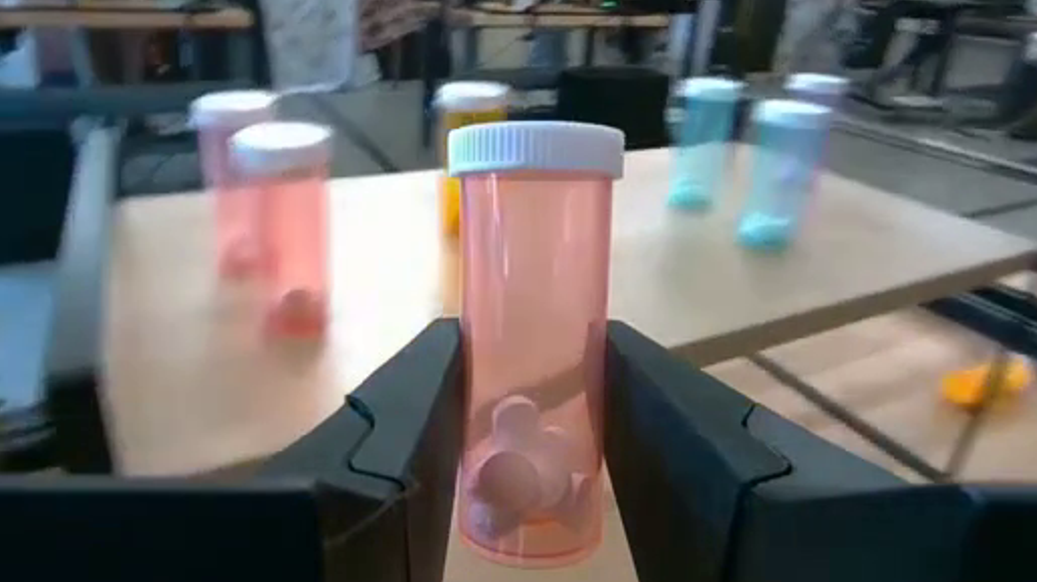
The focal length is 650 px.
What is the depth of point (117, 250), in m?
0.25
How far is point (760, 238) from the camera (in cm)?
29.1
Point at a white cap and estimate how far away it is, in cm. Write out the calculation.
Location: (496, 146)
Opposite edges: (447, 147), (623, 149)
Apparent size = √((623 − 447)² + (149 − 147)²) = 176 px
Actual size ≈ 2.4 cm
Distance = focal length × actual size / apparent size = 650 × 2.4 / 176 = 8.9 cm
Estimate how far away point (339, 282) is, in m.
0.24
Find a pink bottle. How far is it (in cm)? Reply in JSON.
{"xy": [280, 152], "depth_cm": 18.1}
